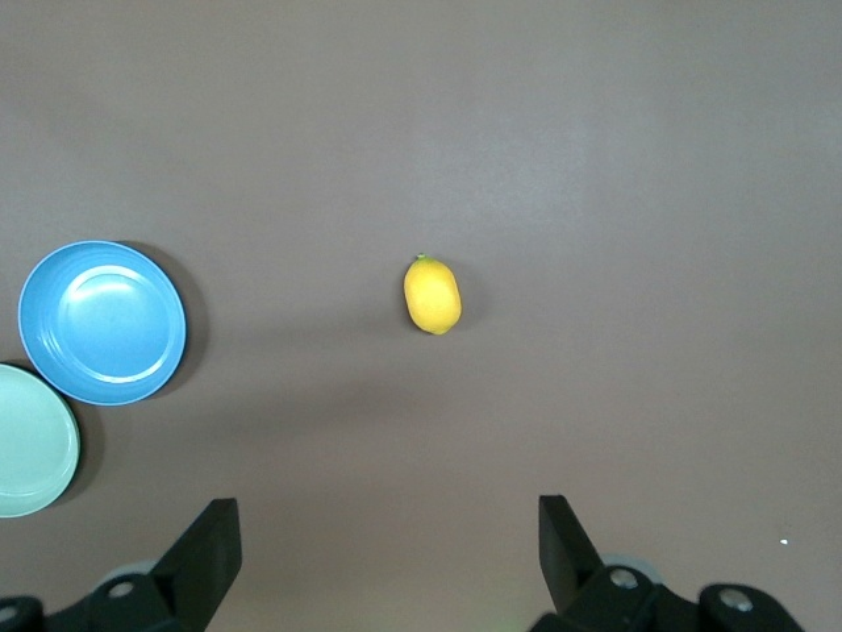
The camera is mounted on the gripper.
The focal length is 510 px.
### To slide the blue plate located at (100,312) away from the centre of the photo, which side of it should you push on, right or left?
a. right
b. left
a

### If the lemon rested centered on top of the blue plate located at (100,312), would it hide the blue plate located at (100,312) from a camera looking straight down?
a. no
b. yes
a

### Placing ten identical items end to end, which would make the shorter row: ten of the blue plate located at (100,312) or the lemon?
a. the blue plate
b. the lemon
b

### Which way, right or left, is the wrong direction to pan the camera to centre the blue plate located at (100,312)?
a. left
b. right
b

